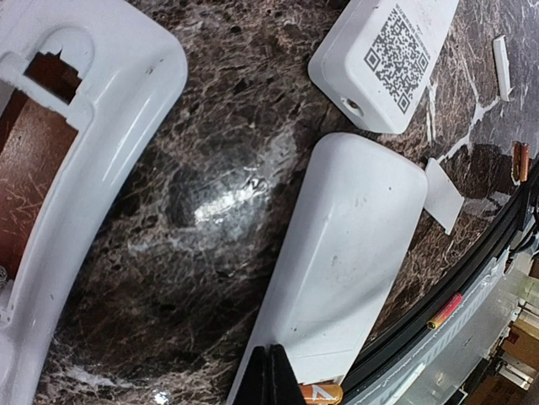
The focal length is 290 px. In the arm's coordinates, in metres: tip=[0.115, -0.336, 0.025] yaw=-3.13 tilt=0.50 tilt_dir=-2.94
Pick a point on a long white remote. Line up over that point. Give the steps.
Long white remote: at (373, 63)
Going straight down, the gripper lands at: (248, 329)
Error right in the picture ≈ 0.032 m
Error up in the picture ≈ 0.096 m
Picture right, in the arm's axes = (cos(yaw), sin(yaw)) = (cos(-3.13), sin(-3.13)) = (-1.000, -0.012)
Picture up, in the arm's axes = (-sin(yaw), cos(yaw)) = (0.012, -1.000)
Move = error right * picture right + error up * picture up = 0.032 * (-1.000, -0.012) + 0.096 * (0.012, -1.000) = (-0.031, -0.096) m
Target = tip + move = (0.115, -0.336) + (-0.031, -0.096) = (0.084, -0.432) m
Distance to move = sqrt((-0.031)^2 + (-0.096)^2) = 0.101 m
Lined up before moving (within 0.02 m)? 0.101 >= 0.02, so no
